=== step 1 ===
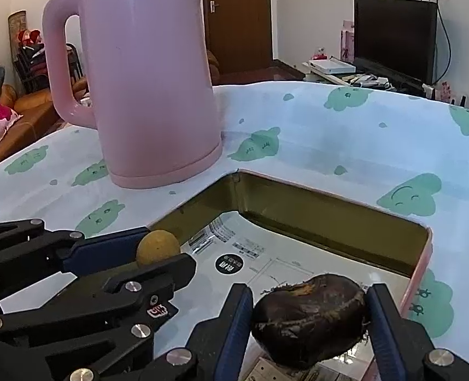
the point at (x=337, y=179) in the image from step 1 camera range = 30.4 centimetres.
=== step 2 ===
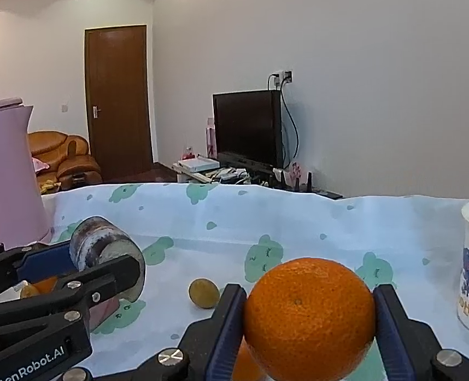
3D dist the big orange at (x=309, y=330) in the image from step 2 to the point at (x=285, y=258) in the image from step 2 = 27.2 centimetres.
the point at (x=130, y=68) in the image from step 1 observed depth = 28.5 centimetres.
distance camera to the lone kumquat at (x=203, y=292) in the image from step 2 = 29.5 centimetres.
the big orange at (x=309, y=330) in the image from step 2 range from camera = 9.2 centimetres.
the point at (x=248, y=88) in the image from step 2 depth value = 221.1 centimetres.
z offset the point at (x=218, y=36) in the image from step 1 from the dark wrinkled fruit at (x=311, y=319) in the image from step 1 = 383.2 centimetres.
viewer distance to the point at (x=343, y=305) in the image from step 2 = 9.5 centimetres.
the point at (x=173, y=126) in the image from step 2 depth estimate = 368.6 centimetres.
